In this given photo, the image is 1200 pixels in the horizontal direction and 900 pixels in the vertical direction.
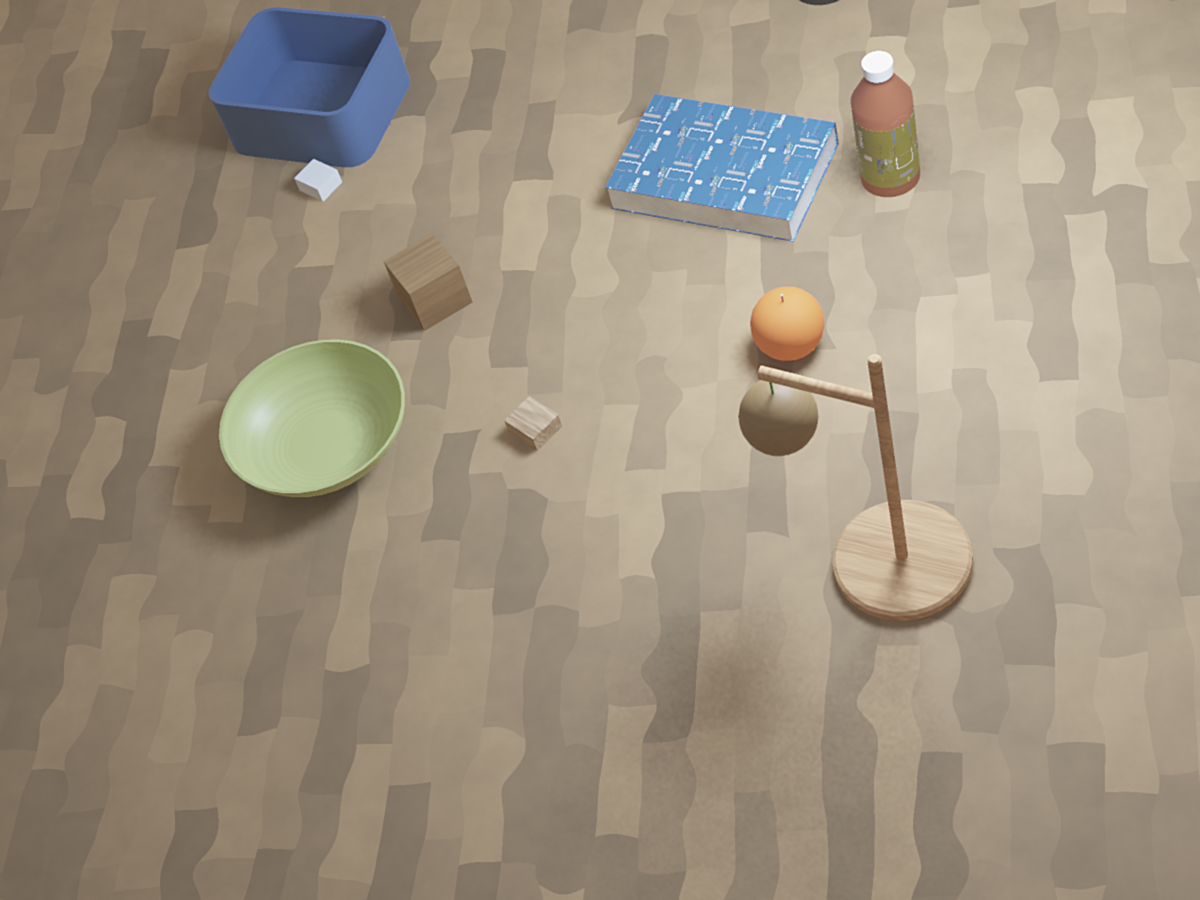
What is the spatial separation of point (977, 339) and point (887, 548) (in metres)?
0.265

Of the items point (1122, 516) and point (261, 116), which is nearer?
point (1122, 516)

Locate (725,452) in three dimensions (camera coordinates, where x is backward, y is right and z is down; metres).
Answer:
(-2.020, 0.122, 0.002)

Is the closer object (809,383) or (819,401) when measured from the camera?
(809,383)

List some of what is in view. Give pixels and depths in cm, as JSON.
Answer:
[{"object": "block", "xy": [318, 180], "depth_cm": 232.7}, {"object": "bin", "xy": [313, 80], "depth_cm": 245.5}]

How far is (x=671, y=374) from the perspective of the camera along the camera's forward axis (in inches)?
82.30

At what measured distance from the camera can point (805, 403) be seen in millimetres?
1768

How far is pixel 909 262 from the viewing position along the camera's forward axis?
2117 mm

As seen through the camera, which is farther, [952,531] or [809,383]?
[952,531]

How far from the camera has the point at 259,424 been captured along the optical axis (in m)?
2.133

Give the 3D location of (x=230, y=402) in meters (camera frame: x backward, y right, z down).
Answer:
(-2.114, -0.375, -0.048)

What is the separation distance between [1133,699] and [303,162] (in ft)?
3.713

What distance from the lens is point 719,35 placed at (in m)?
2.371

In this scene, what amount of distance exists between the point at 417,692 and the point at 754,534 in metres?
0.347

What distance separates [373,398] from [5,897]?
603 millimetres

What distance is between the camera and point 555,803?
1.828 meters

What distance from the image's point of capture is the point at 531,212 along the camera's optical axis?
7.422 feet

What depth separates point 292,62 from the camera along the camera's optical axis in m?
2.482
